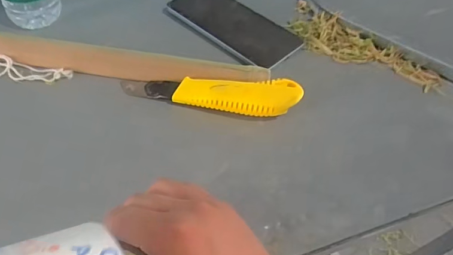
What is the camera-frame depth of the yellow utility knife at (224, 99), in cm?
34.3
